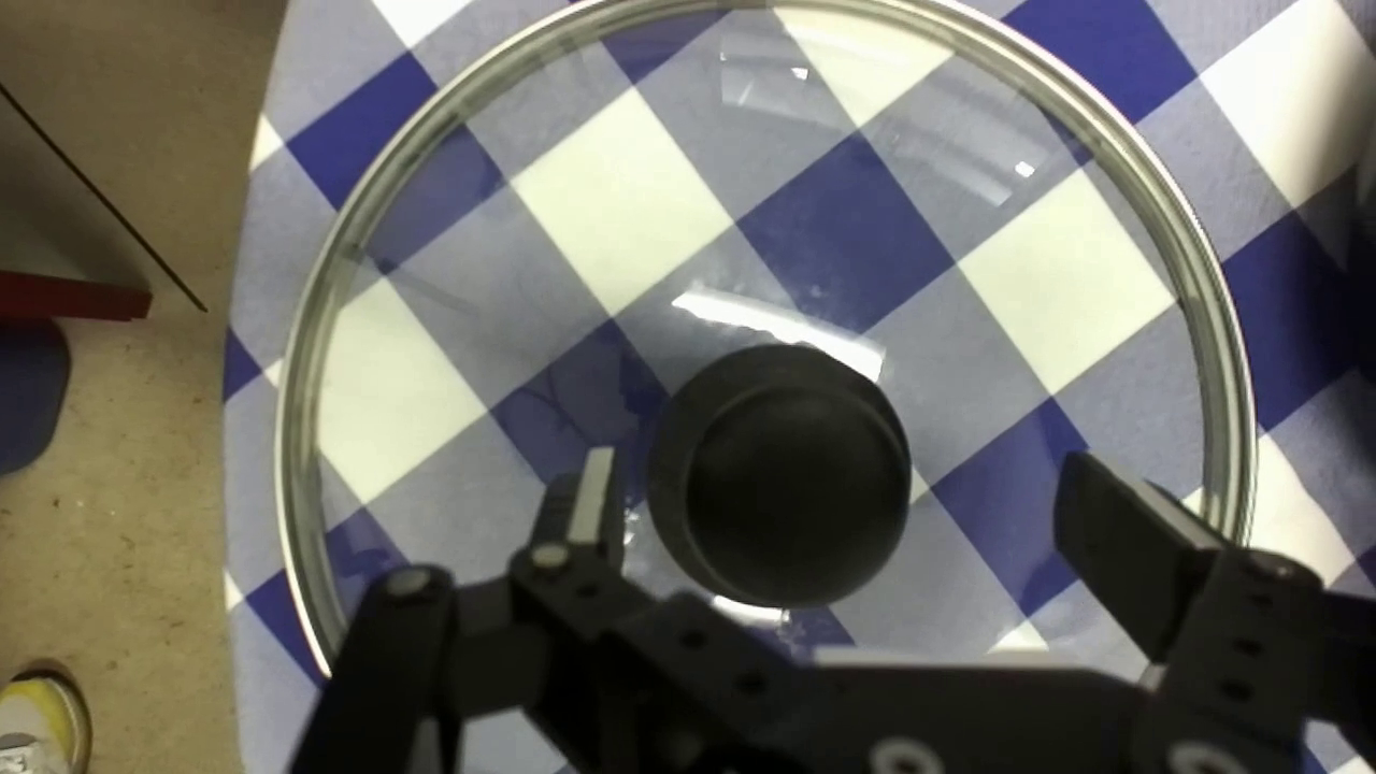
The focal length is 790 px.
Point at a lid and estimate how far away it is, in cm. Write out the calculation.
Position in the image: (704, 181)
Edges: (294, 334), (1239, 337)
Apparent size = sqrt((1239 - 294)^2 + (337 - 334)^2) = 945 px
Physical size: about 24.5 cm
Distance = focal length * physical size / apparent size = 790 * 24.5 / 945 = 20.5 cm
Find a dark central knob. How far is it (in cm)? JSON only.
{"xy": [780, 466], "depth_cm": 15.4}
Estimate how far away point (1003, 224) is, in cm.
21.0
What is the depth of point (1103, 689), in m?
0.09
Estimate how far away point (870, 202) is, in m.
0.21
